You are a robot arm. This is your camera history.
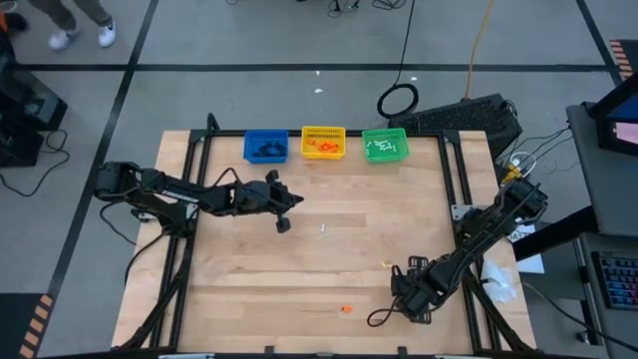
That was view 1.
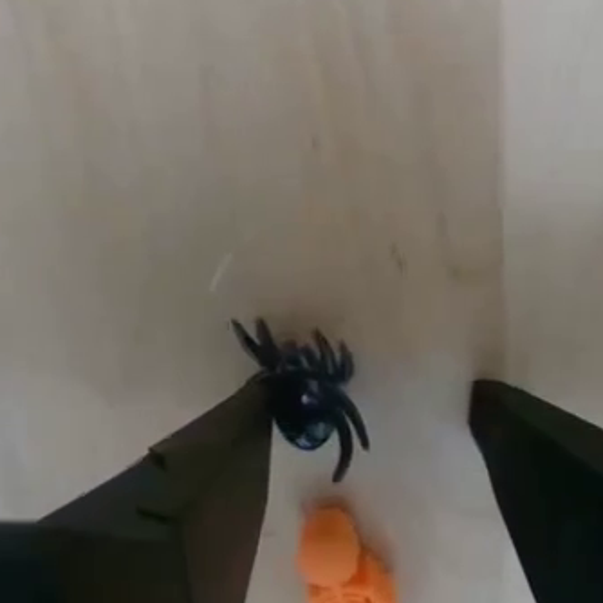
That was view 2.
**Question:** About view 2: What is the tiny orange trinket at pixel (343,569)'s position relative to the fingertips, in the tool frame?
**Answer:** Left: 0.6 centimeters, down: 3.3 centimeters, back: 0.7 centimeters

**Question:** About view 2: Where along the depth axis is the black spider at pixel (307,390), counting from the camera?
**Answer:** 10.5 centimeters

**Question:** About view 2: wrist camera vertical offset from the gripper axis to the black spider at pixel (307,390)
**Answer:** Up: 0.4 centimeters

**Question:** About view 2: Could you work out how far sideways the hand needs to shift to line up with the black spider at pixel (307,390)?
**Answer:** Left: 1.3 centimeters

